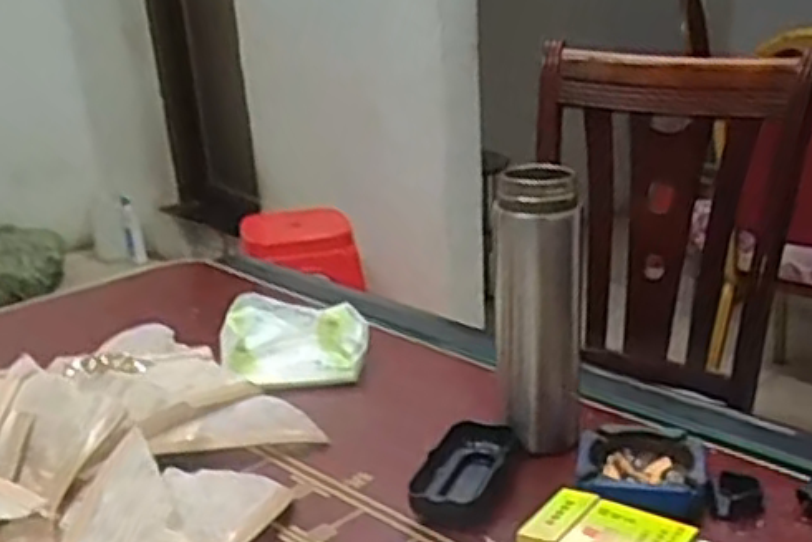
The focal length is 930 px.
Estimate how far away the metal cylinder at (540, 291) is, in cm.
68.0
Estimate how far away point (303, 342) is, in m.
0.81
